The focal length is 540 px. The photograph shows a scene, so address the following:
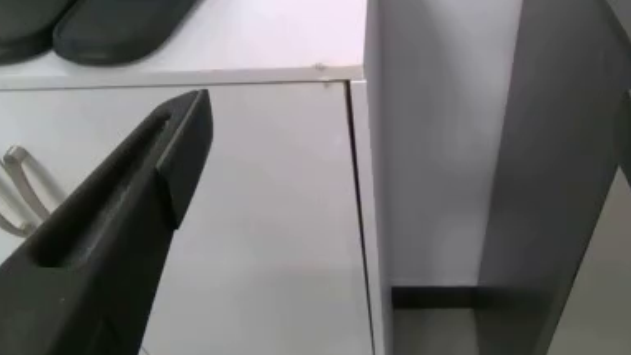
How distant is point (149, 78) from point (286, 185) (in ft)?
0.487

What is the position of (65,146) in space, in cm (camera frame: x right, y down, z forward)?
(-20.3, -2.7, 47.0)

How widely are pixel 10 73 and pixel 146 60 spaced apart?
0.096m

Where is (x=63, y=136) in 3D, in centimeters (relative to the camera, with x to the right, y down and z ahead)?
(-20.1, -3.4, 46.1)

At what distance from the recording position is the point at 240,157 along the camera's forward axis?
46.4 centimetres

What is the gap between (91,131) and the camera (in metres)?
0.453

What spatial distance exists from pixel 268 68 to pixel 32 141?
0.215m

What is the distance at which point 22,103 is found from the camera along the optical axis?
43.5 centimetres

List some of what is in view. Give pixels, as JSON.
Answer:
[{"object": "cabinet", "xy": [266, 235]}]

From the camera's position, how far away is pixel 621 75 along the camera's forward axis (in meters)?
0.395

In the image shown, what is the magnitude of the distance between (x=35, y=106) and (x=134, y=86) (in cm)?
8.3

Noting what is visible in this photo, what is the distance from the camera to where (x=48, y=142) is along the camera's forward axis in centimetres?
46.8

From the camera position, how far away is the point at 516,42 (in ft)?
2.342

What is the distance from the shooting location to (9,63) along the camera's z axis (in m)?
0.418

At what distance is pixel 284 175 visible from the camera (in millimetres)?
476
